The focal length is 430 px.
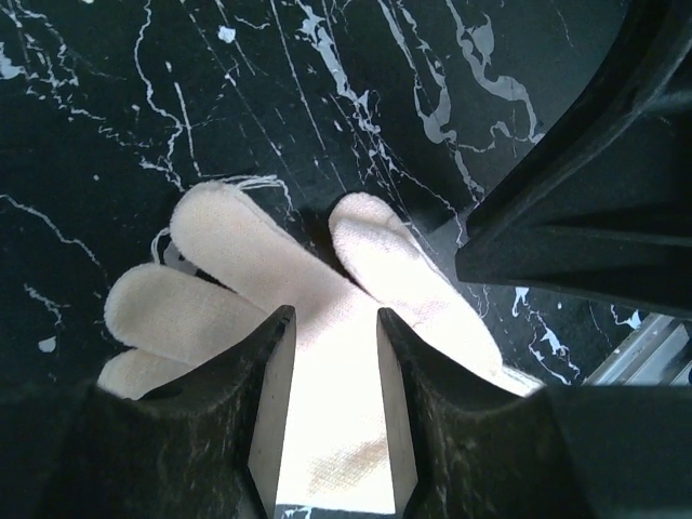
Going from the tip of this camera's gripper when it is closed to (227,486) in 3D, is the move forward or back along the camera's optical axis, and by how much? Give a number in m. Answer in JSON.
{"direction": "back", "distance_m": 0.084}

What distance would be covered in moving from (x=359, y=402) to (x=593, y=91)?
5.87 inches

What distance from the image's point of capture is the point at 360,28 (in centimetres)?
18.5

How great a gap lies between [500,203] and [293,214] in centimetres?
8.3

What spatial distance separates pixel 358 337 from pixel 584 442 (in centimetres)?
14.7

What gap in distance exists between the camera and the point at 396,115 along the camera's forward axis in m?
0.195

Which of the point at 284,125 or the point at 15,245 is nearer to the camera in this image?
the point at 15,245

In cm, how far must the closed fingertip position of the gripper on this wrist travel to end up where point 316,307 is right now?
2.2

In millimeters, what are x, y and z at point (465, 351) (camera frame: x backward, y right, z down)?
(-196, 59, 41)

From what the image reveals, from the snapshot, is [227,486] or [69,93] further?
[69,93]

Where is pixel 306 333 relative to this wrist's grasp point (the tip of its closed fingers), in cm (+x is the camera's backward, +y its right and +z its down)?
(-2.1, -1.2, 1.0)

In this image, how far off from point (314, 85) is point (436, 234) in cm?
8.9

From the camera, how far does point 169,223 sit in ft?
0.541

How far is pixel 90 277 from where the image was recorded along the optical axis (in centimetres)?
15.7

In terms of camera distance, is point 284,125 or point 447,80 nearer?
point 284,125

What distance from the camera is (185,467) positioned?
5.2 centimetres

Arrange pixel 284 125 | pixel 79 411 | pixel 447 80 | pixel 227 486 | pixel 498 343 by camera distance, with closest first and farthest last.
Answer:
pixel 79 411 → pixel 227 486 → pixel 284 125 → pixel 447 80 → pixel 498 343

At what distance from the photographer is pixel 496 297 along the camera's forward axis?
0.736 ft

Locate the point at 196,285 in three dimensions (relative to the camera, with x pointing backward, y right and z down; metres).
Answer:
(-0.161, -0.054, 0.009)

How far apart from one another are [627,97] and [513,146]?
0.112 meters

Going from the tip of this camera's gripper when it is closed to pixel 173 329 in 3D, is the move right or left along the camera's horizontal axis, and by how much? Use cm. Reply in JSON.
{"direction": "left", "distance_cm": 6.0}

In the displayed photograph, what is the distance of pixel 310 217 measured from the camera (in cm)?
18.5

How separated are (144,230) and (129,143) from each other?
3.3cm

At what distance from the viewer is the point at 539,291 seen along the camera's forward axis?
23.4cm

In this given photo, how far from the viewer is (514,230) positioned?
14.5 cm

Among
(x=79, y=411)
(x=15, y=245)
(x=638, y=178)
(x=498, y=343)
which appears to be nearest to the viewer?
(x=79, y=411)

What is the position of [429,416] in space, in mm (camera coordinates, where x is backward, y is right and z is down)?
(-61, 13, 22)
